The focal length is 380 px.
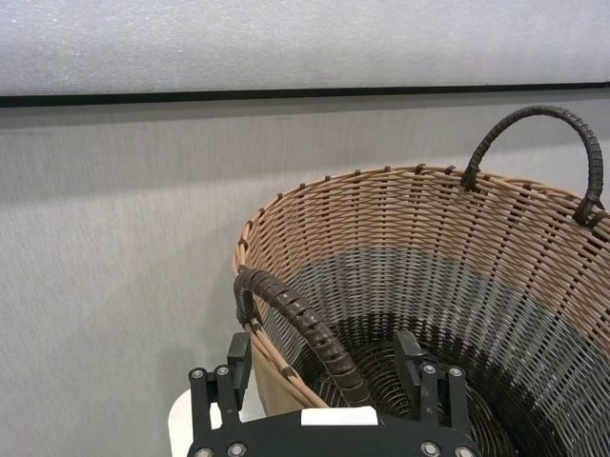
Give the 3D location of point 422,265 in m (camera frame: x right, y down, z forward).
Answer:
(0.174, 0.047, 0.533)

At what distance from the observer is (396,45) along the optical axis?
0.52 meters

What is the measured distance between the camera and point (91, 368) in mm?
600

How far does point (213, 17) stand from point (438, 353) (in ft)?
1.79

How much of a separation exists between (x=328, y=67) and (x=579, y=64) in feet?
1.71

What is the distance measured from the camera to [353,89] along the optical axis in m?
0.52

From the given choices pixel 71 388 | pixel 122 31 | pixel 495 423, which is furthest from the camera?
pixel 71 388

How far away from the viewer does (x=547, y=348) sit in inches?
16.49

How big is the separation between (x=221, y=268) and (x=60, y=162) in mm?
271

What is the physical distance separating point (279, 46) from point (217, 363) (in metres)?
0.55

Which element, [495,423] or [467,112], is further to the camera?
[467,112]

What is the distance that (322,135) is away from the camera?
0.57m

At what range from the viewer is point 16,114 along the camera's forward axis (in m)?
0.41

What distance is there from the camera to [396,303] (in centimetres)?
57.4

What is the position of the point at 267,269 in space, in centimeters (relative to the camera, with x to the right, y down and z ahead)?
(-3.9, 4.5, 44.4)

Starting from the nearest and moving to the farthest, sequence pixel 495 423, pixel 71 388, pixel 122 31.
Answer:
1. pixel 122 31
2. pixel 495 423
3. pixel 71 388

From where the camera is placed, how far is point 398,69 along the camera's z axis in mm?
541

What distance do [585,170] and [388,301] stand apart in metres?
0.69

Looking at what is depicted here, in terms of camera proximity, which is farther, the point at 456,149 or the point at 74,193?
the point at 456,149

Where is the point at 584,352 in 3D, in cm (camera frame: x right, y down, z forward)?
(28.9, 12.3, 37.7)

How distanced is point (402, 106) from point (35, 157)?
51.6 centimetres

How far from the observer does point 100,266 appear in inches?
20.69

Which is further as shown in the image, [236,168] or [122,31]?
[236,168]
